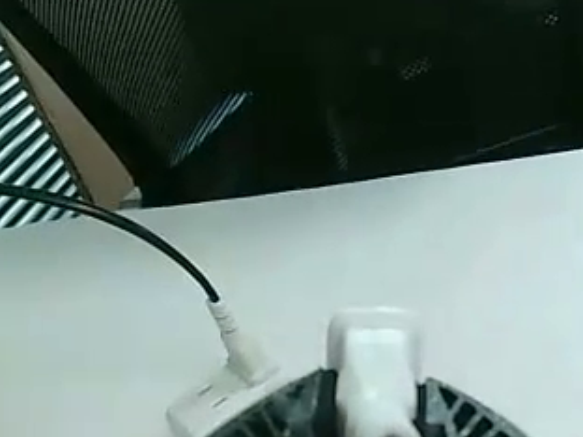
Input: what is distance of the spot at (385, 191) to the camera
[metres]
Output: Close to 0.490 metres.
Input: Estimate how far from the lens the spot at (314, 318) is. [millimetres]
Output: About 404 millimetres from the camera.
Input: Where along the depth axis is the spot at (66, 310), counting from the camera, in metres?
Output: Roughly 0.472 metres.
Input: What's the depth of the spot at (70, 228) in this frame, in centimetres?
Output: Maybe 55.9 centimetres.
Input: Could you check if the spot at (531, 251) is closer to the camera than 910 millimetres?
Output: Yes
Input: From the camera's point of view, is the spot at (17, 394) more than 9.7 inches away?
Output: Yes
